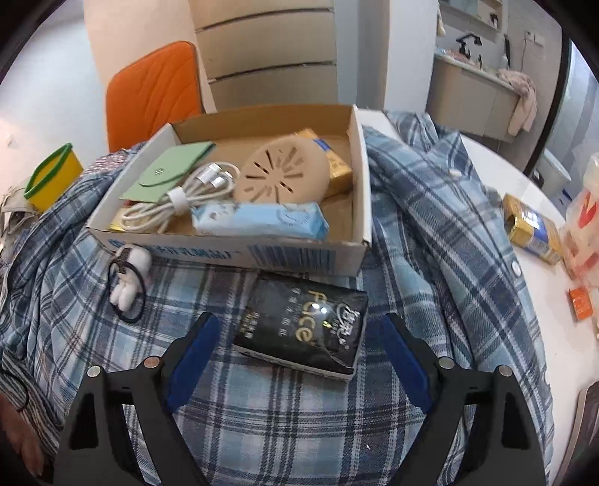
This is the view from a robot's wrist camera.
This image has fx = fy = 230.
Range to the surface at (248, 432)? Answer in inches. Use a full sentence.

The surface at (248, 432) sits 3.8 in from the camera.

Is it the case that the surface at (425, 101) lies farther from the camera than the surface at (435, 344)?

Yes.

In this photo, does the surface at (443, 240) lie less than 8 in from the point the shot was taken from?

Yes.

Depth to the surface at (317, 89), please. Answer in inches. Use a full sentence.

From the lens, the surface at (317, 89) is about 29.9 in away.

